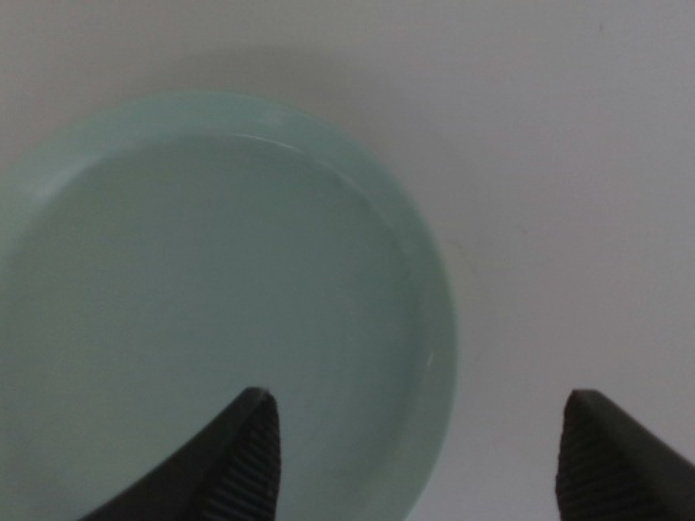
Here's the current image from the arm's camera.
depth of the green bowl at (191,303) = 0.251 m
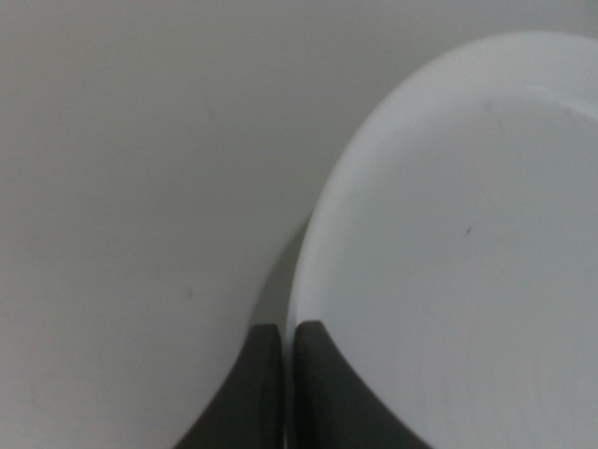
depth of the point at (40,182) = 0.178 m
